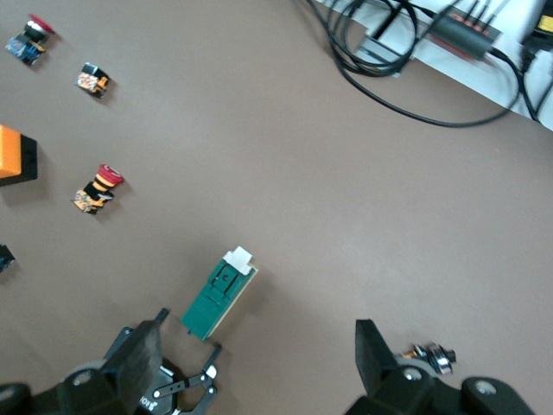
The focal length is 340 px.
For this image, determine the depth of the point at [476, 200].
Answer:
~46.2 cm
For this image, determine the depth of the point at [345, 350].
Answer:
~45.0 cm
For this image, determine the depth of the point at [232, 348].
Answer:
~46.7 cm
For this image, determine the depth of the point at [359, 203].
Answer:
~48.1 cm
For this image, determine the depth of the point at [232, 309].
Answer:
~47.7 cm
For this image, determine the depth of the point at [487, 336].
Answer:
~43.2 cm
